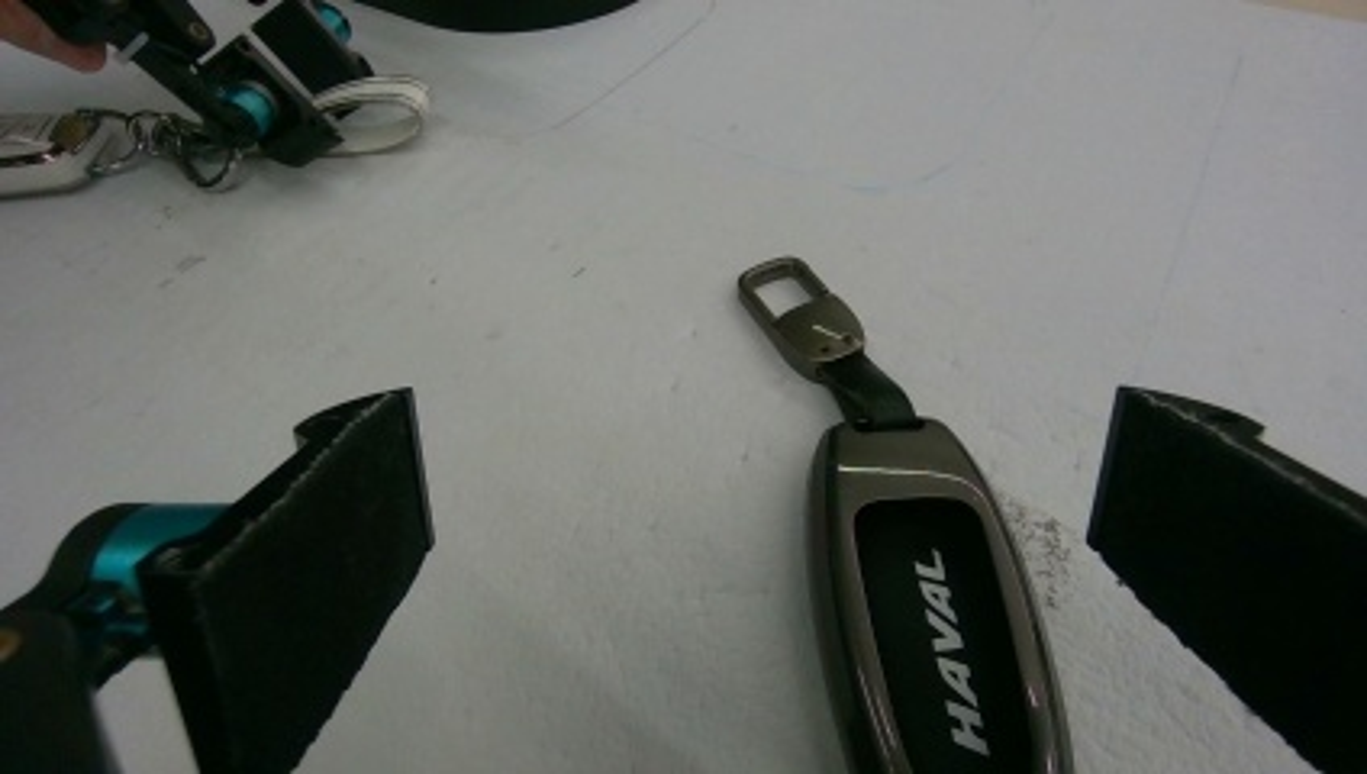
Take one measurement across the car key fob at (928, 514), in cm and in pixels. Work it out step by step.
Actual size ~ 3.6 cm
Opposite edges: (812, 540), (991, 500)
Size in pixels = sqrt((991 - 812)**2 + (540 - 500)**2) = 183 px
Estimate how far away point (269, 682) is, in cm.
6.2
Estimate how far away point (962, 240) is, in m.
0.212
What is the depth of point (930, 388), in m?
0.179
